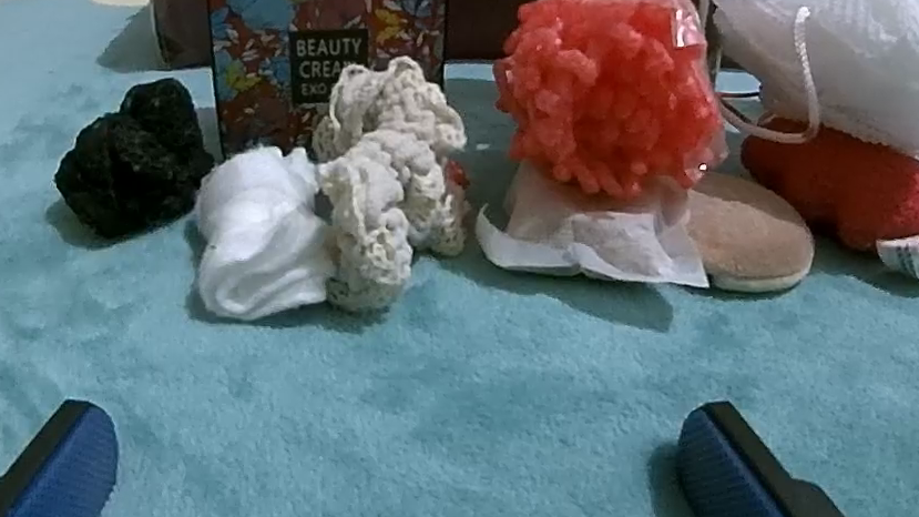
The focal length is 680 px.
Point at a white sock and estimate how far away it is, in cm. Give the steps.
Pixel: (256, 247)
Opposite edges: (203, 244), (325, 220)
Size in pixels = sqrt((325 - 203)**2 + (244 - 220)**2) = 124 px
True size ~ 2.7 cm
Depth = focal length * true size / size in pixels = 680 * 2.7 / 124 = 14.8 cm
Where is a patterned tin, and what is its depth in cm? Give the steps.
Pixel: (328, 31)
Opposite edges: (211, 49), (446, 24)
Size in pixels = sqrt((446 - 211)**2 + (49 - 24)**2) = 236 px
True size ~ 6.7 cm
Depth = focal length * true size / size in pixels = 680 * 6.7 / 236 = 19.3 cm
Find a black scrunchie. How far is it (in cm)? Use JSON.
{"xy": [133, 166], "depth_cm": 15.3}
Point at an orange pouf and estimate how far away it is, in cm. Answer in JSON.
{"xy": [604, 100], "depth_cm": 13.7}
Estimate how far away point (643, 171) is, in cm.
14.8
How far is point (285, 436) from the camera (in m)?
0.113
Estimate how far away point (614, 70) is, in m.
0.134
